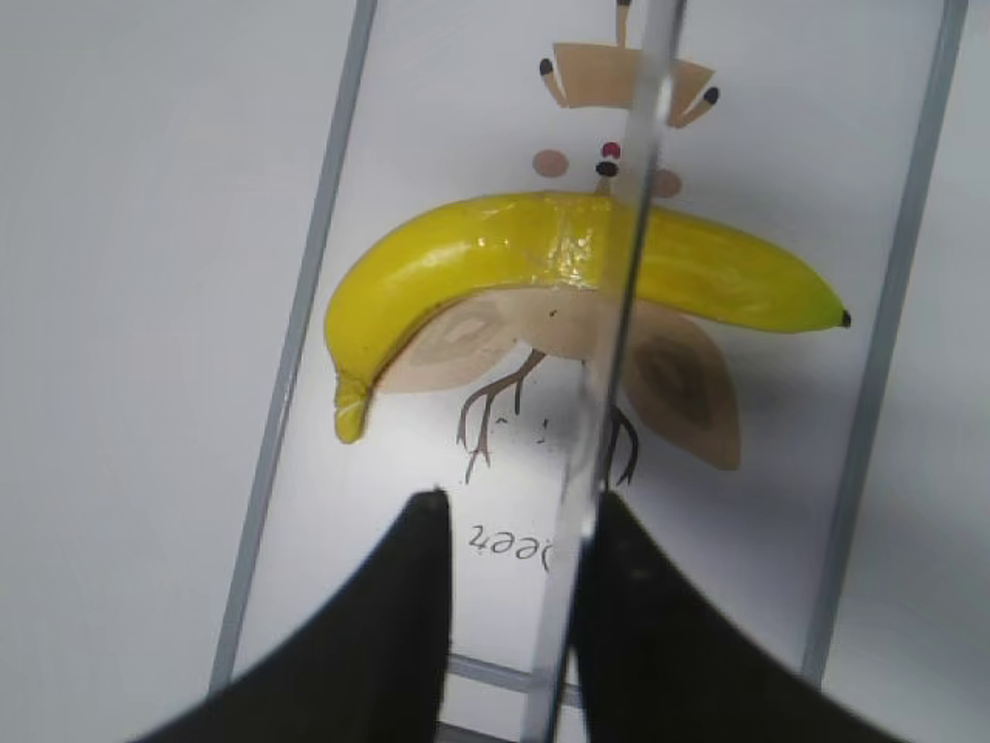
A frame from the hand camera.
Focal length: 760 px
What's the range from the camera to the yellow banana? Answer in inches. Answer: Roughly 10.3 in from the viewpoint.
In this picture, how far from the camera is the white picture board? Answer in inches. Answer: Estimated at 10.9 in.
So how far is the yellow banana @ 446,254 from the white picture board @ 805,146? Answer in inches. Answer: Estimated: 5.4 in.
